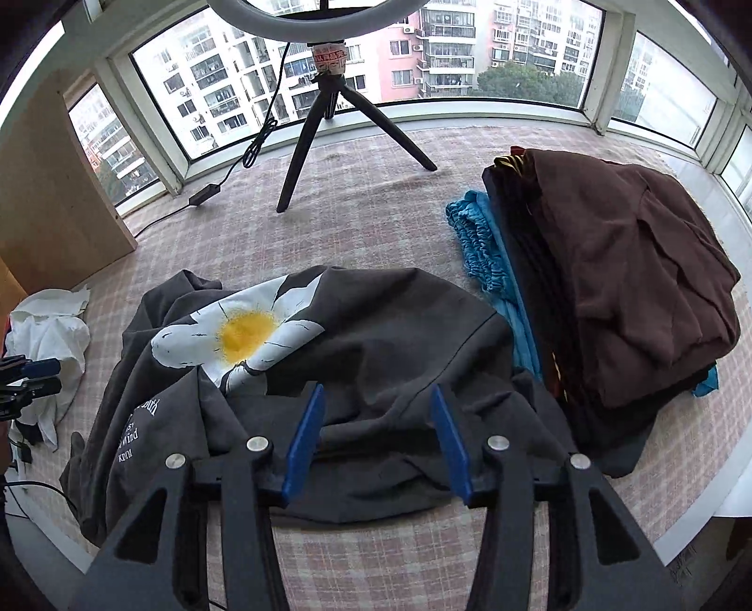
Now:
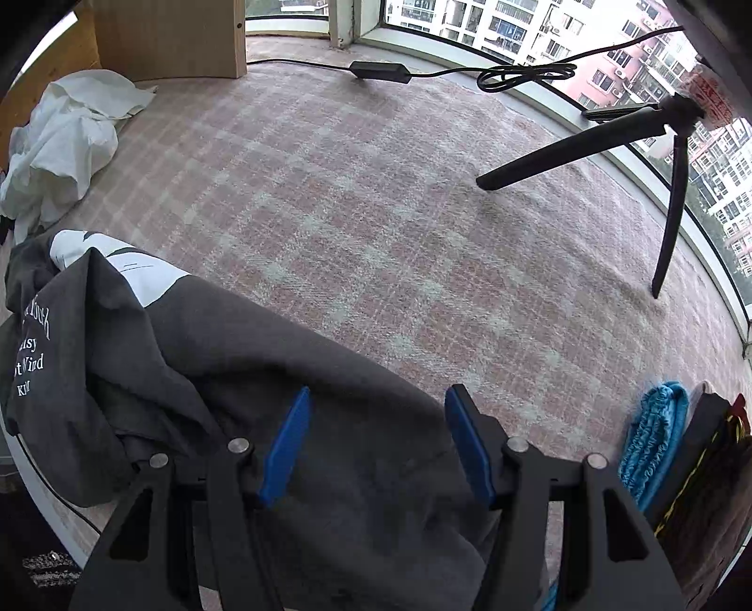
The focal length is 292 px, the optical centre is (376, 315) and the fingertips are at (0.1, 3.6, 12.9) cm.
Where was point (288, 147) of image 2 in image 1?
[185, 265]
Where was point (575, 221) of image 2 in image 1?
[343, 182]
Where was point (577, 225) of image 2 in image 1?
[345, 183]
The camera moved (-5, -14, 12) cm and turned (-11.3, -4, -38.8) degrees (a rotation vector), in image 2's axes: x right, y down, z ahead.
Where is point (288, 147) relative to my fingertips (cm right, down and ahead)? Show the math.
In image 1: (185, 265)
Lens distortion: too large to triangulate
Depth by eye ~ 20.0 cm
Right of the camera ~ -7.1 cm
Down from the camera ~ -13.5 cm
Offset = (right, down, depth) - fingertips = (-7.1, -13.5, 20.0) - (0.1, 3.6, 12.9) = (-7.2, -17.1, 7.1) cm
Between the fingers? no
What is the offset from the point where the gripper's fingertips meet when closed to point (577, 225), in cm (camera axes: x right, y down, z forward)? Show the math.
In image 1: (345, 183)
Lens distortion: large, but it has little effect on this depth
With the camera's turn undone = (345, 183) rotated by (11.3, 4, 38.8) degrees = (483, 128)
Disparity in y = 128 - 225 = -97 px
Pixels from centre = 128 - 315 = -187 px
Depth = (focal length * move down - pixels from centre * move ahead) / disparity = (292 * (-14) - (-187) * 12) / (-97) = (-4088 - (-2244)) / (-97) = -1844 / (-97) = 19.0 cm
Right of the camera ~ 16.6 cm
Down from the camera ~ -7.4 cm
Offset = (right, down, depth) - fingertips = (16.6, -7.4, 19.0) - (0.1, 3.6, 12.9) = (16.5, -11.0, 6.1) cm
Between the fingers? no
